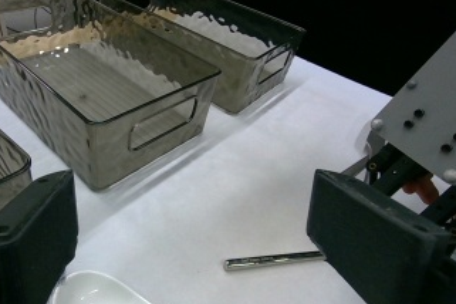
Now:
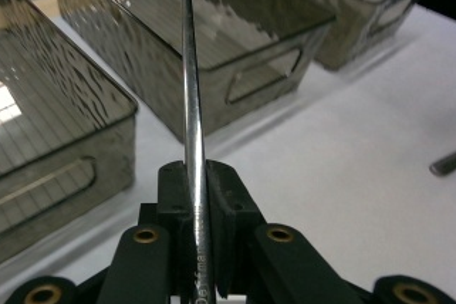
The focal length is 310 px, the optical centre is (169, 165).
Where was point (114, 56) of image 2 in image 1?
[24, 110]
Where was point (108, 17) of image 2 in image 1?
[15, 76]
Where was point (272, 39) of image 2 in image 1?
[175, 88]
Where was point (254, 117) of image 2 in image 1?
[163, 160]
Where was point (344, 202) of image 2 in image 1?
[243, 232]
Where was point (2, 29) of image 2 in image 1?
out of view
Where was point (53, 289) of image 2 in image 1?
on the gripper
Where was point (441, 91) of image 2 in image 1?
[321, 127]
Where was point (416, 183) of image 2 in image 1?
[304, 208]
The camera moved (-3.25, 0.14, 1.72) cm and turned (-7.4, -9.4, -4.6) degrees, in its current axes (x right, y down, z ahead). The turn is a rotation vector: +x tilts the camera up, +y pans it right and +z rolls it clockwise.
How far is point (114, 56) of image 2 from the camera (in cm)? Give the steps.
Same point in image 1: (24, 110)
Lens distortion: small
Corrected for the turn = (24, 110) rotated by (7.4, 9.4, 4.6) degrees = (85, 63)
Disparity in x = 85 - 114 = -29 px
Pixels from centre = 85 - 169 = -84 px
Depth = (focal length * move right - pixels from centre * move ahead) / disparity = (310 * (-3.25) - (-84) * 1.72) / (-29) = (-1007.5 - (-144.48)) / (-29) = -863.02 / (-29) = 29.8 cm
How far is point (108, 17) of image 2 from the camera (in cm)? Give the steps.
Same point in image 1: (15, 76)
Lens distortion: small
Corrected for the turn = (15, 76) rotated by (7.4, 9.4, 4.6) degrees = (77, 28)
Disparity in x = 77 - 108 = -31 px
Pixels from centre = 77 - 169 = -92 px
Depth = (focal length * move right - pixels from centre * move ahead) / disparity = (310 * (-3.25) - (-92) * 1.72) / (-31) = (-1007.5 - (-158.24)) / (-31) = -849.26 / (-31) = 27.4 cm
